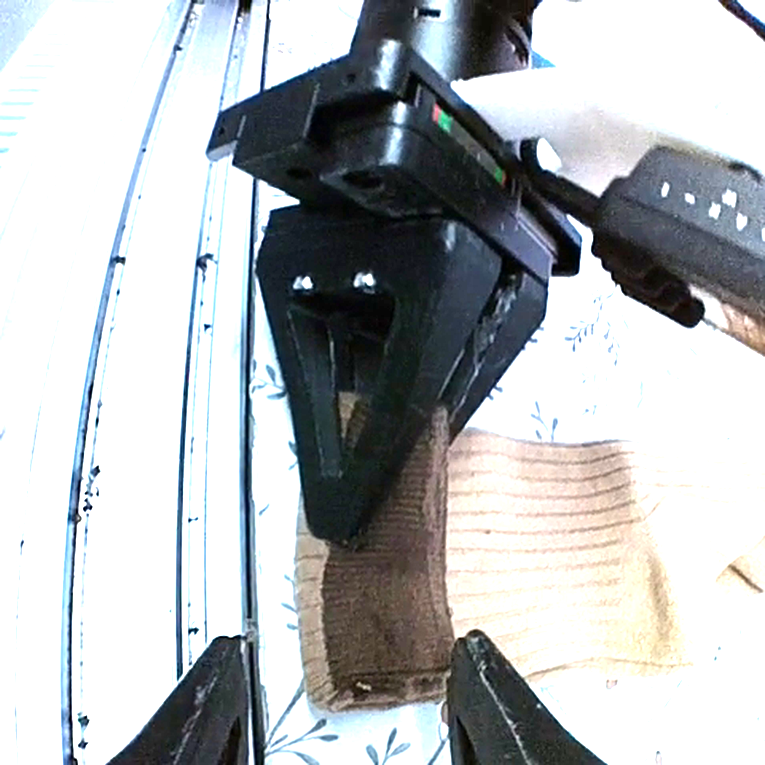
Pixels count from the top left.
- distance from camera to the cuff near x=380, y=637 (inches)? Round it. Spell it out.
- four inches
